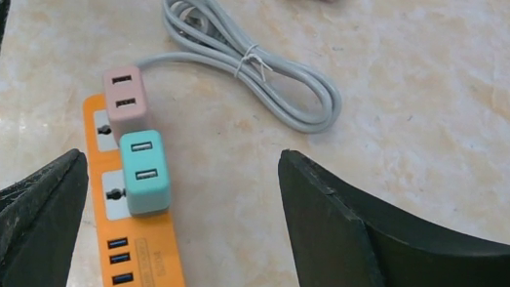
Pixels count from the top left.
Operator: Between the pink USB plug at column 125, row 97 and the image centre, which has the larger pixel x-coordinate, the object or the centre?
Robot: the centre
Operator: Which image direction, left or right, takes a centred tool away from the teal USB plug at column 142, row 158?
Robot: right
Operator: Which thirds line could the orange socket strip reach without crossing the centre of the frame: right or left?
Robot: left
